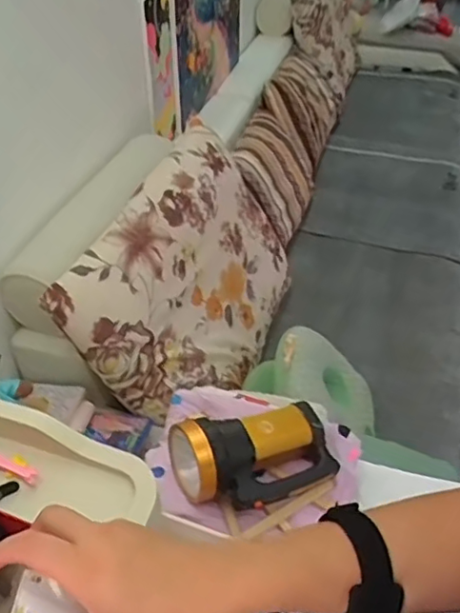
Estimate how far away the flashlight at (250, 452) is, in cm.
72.7
